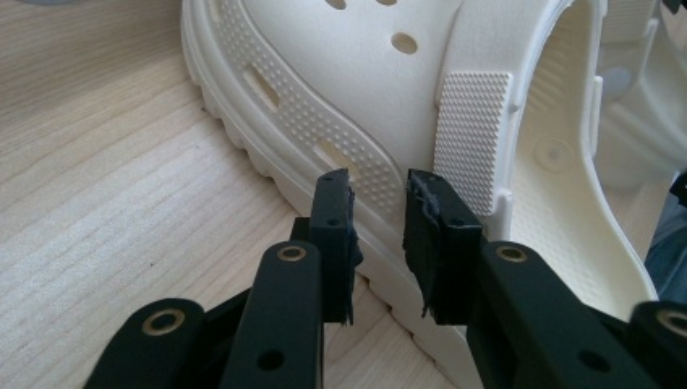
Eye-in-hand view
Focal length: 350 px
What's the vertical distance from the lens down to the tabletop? approximately 13.8 cm
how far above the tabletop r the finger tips approximately 4.2 cm
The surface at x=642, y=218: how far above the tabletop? approximately 0.0 cm
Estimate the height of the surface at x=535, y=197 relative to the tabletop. approximately 3.0 cm
